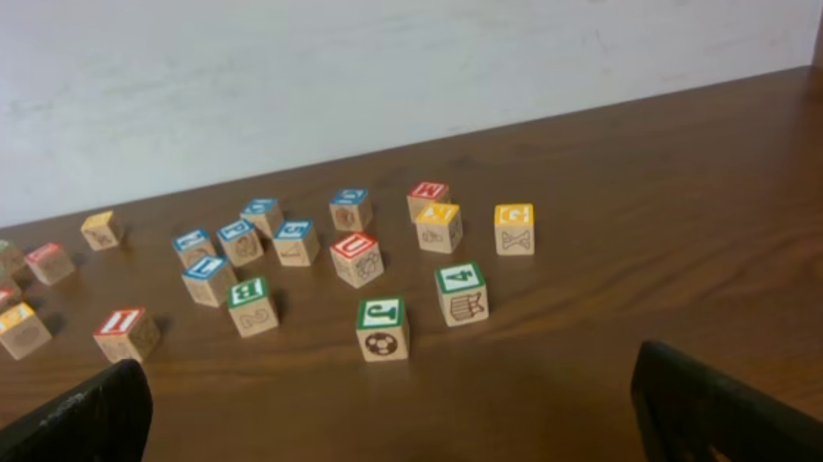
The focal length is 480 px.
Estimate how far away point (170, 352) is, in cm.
36.9
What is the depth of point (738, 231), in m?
0.36
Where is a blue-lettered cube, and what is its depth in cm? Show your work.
Location: (243, 250)
Opposite edges: (233, 224), (248, 261)
Apparent span = sqrt((248 - 233)^2 + (261 - 224)^2) = 40 px
True span: about 3.8 cm
Depth = focal length * true span / apparent span = 480 * 3.8 / 40 = 45.6 cm
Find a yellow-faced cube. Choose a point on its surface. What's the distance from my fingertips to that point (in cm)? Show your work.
Where the fingertips would meet: at (376, 396), depth: about 9.5 cm
Yellow-faced cube: at (439, 217), depth: about 40.2 cm
Ahead = object depth - fingertip depth = 40.2 - 9.5 = 30.7 cm
Right of the fingertips: about 5.2 cm
Down from the fingertips: about -3.8 cm
Total distance = sqrt(ahead^2 + right^2 + down^2) = sqrt(30.7^2 + 5.2^2 + (-3.8)^2) = 31.4 cm
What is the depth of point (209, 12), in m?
0.53
